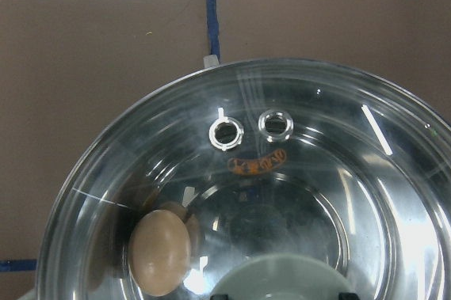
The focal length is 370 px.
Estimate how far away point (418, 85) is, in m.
0.317
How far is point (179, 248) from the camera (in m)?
0.247
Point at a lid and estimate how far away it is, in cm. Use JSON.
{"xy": [291, 122], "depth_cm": 21.9}
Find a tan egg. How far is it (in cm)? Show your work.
Location: (159, 246)
Edges: (159, 210), (159, 295)
Size in pixels = 295 - 210 = 85 px
Physical size: about 5.7 cm
Depth = focal length * physical size / size in pixels = 370 * 5.7 / 85 = 24.8 cm
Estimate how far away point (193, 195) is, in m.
0.256
